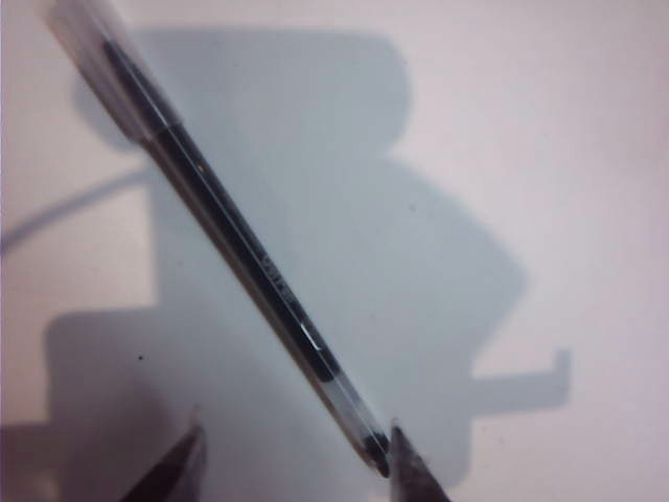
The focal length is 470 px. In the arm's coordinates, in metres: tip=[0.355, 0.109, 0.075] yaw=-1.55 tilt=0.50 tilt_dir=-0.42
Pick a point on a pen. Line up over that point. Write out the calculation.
Pen: at (247, 247)
Spot straight below the gripper: (278, 363)
Error right in the picture: about -0.008 m
Error up in the picture: about 0.034 m
Picture right, in the arm's axes = (cos(yaw), sin(yaw)) = (cos(-1.55), sin(-1.55)) = (0.021, -1.000)
Picture up, in the arm's axes = (-sin(yaw), cos(yaw)) = (1.000, 0.021)
Move = error right * picture right + error up * picture up = -0.008 * (0.021, -1.000) + 0.034 * (1.000, 0.021) = (0.034, 0.009) m
Goal = tip + move = (0.355, 0.109) + (0.034, 0.009) = (0.389, 0.118) m
Length of the move = sqrt(0.034^2 + 0.009^2) = 0.035 m
Lined up before moving (within 0.02 m)? 0.035 >= 0.02, so no
